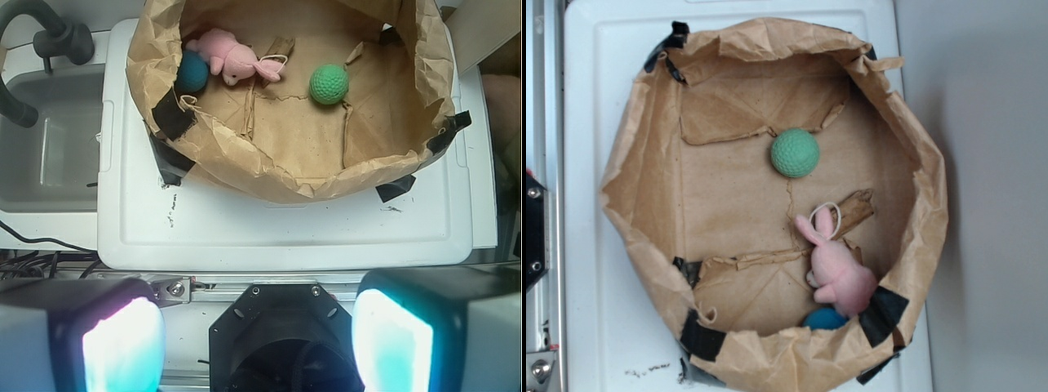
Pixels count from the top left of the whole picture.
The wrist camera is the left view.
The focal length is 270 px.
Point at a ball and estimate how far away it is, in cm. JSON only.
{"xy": [329, 83], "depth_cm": 26.2}
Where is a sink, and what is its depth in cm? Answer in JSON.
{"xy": [50, 155], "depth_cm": 33.7}
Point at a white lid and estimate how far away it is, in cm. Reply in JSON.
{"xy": [285, 228], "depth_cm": 29.0}
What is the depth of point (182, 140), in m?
0.184
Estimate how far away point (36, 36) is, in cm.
28.1
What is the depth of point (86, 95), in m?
0.333
